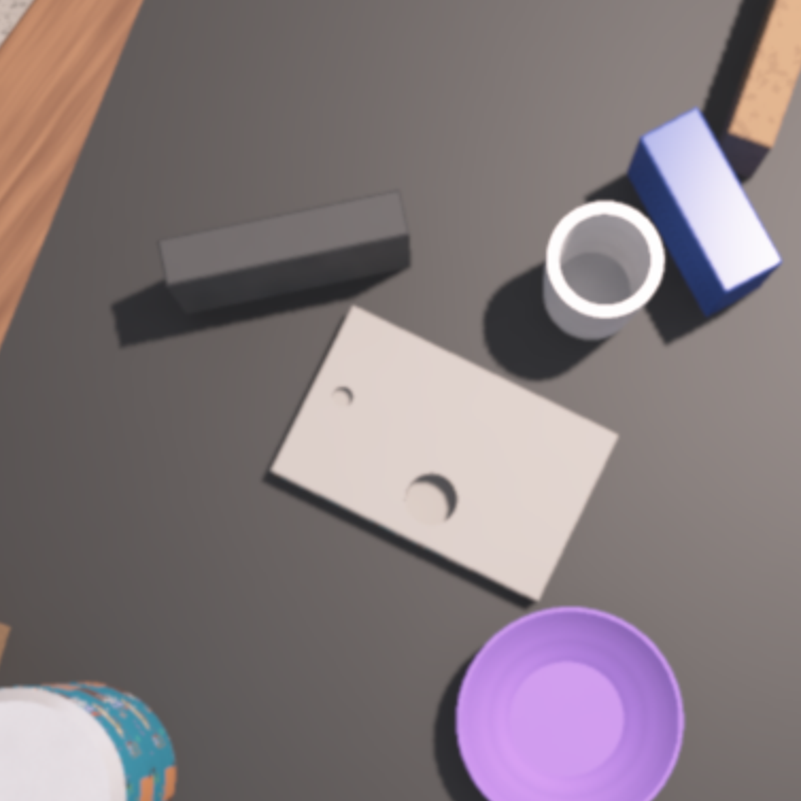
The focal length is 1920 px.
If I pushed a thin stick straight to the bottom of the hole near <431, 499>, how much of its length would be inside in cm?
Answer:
1.0
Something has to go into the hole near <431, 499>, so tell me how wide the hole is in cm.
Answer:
1.9
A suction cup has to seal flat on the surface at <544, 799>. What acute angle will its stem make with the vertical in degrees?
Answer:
42
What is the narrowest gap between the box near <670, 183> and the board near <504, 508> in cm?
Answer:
5.7
